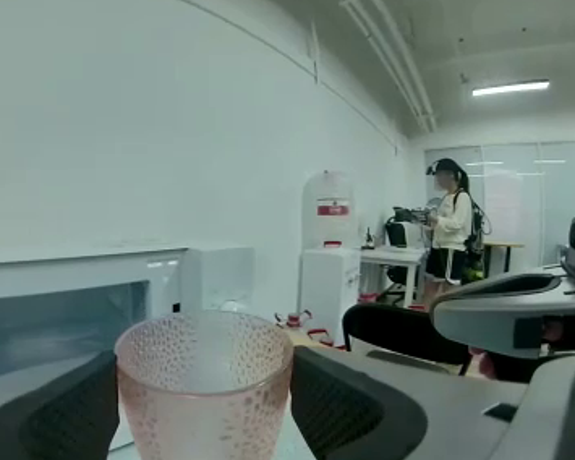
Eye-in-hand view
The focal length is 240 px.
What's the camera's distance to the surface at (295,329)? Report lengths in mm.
1225 millimeters
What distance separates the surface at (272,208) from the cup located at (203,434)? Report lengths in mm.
1297 millimeters
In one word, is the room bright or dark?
Bright
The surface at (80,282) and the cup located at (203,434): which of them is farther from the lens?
the surface at (80,282)
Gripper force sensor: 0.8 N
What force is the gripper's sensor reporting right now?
0.8 N
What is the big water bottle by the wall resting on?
The water bottle is on top of a white dispenser.
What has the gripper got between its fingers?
A translucent pinkish cup
